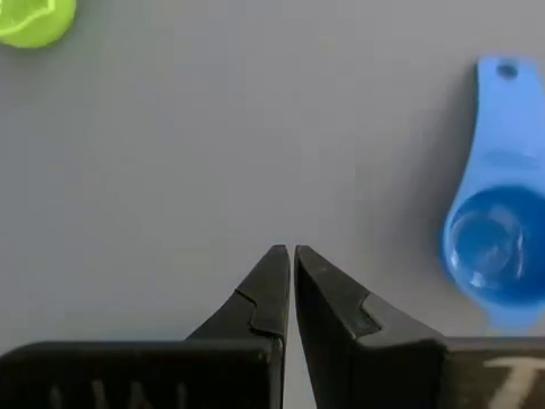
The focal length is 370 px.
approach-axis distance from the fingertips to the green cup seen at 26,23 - 13cm
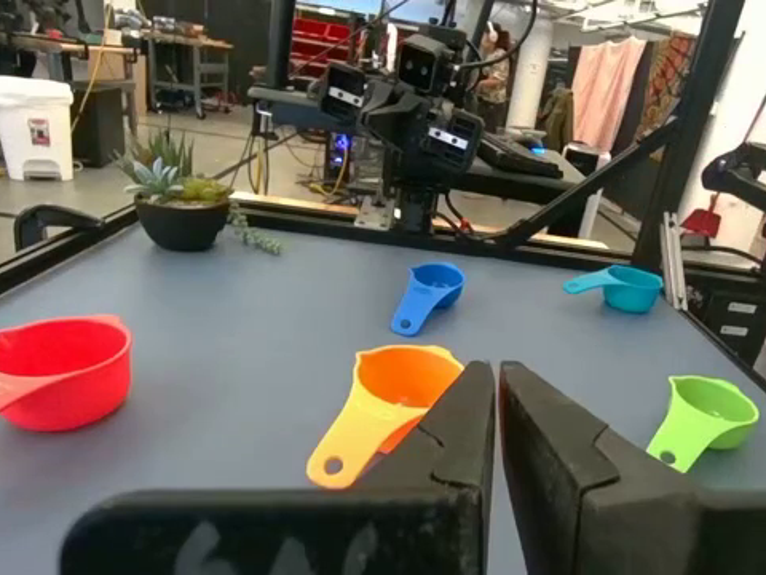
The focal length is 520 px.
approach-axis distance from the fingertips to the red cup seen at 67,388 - 17cm
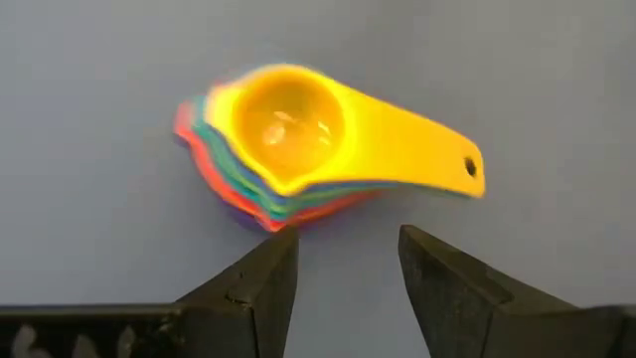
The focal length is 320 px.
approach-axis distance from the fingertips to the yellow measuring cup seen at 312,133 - 4cm
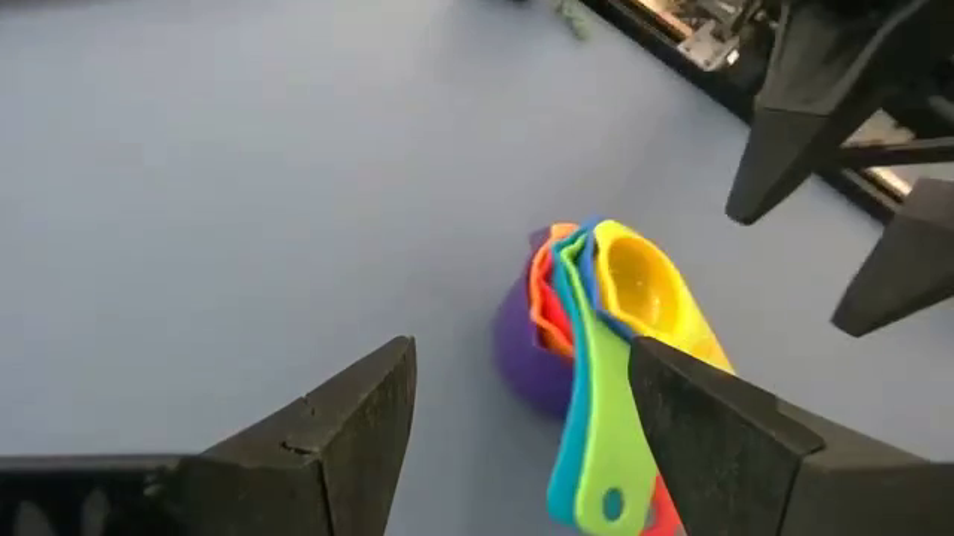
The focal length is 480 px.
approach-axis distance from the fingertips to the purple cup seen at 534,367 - 10cm
